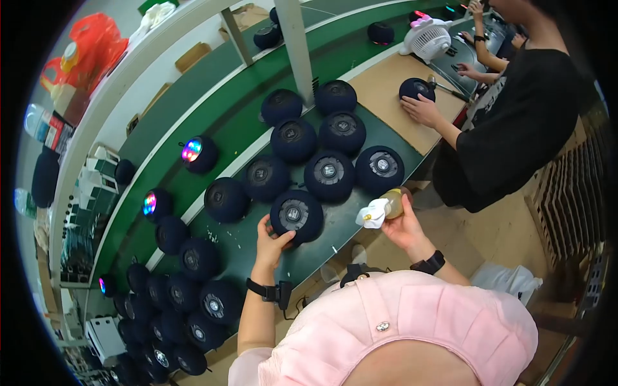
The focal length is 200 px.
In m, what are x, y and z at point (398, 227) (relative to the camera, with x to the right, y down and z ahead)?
(0.188, 0.076, 0.432)

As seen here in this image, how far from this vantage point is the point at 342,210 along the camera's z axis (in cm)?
55.8

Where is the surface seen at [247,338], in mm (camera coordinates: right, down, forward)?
(-144, 292, 307)

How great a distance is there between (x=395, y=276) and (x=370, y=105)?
56.2cm

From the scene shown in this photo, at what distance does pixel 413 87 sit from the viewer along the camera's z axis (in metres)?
0.542

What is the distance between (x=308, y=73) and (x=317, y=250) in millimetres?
516

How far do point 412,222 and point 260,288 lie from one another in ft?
1.166

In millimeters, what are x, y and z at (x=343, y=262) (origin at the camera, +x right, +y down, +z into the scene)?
(165, 440, 1232)

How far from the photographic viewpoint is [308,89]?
565 millimetres

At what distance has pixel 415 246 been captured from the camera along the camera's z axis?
14.69 inches

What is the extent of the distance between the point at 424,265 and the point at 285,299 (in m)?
0.313

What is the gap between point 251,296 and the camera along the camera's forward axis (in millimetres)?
366

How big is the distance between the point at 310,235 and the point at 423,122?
0.479 metres

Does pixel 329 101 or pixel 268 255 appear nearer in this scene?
pixel 268 255

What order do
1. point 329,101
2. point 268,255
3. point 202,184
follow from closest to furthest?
point 268,255 < point 329,101 < point 202,184

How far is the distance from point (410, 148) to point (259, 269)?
0.556m

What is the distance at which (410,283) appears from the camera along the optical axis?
0.232 meters

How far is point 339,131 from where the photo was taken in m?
0.514

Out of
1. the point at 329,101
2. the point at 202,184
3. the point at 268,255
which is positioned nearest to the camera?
the point at 268,255

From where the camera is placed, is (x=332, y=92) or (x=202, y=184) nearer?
(x=332, y=92)

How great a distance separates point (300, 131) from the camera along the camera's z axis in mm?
523

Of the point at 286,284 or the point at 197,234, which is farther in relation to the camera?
the point at 197,234

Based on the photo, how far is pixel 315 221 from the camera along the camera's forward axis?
0.531 m
